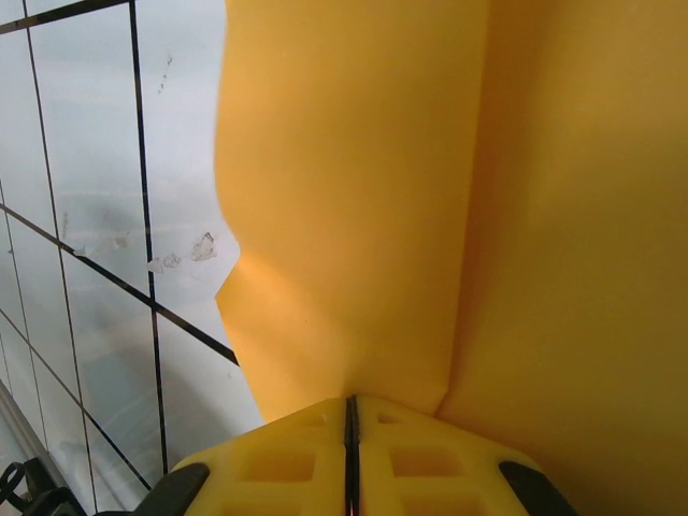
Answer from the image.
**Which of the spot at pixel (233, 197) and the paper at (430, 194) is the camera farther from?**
I think the spot at pixel (233, 197).

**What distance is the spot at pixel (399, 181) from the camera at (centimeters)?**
The camera is 7.6 centimeters from the spot at pixel (399, 181).

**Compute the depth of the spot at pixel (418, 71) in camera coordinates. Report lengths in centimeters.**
It's 6.9 centimeters away.

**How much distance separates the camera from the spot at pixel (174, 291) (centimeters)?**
I'd estimate 14.2 centimeters.

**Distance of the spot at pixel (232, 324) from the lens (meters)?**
Estimated at 0.122 meters.

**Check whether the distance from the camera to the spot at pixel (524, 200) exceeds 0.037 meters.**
Yes.

